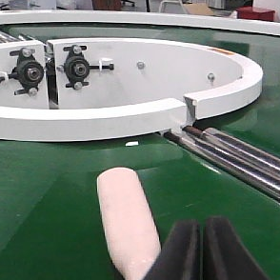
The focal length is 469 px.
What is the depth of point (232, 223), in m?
0.47
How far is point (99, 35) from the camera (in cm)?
144.3
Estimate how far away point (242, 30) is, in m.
1.61
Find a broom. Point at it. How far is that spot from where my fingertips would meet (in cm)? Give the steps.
Where the fingertips would meet: pixel (200, 252), depth ≈ 12.0 cm
Broom: pixel (127, 222), depth ≈ 35.6 cm
Ahead = object depth - fingertip depth = 35.6 - 12.0 = 23.6 cm
Right of the fingertips ≈ -5.5 cm
Down from the fingertips ≈ 3.6 cm
Total distance = √(ahead² + right² + down²) = √(23.6² + (-5.5)² + 3.6²) = 24.5 cm
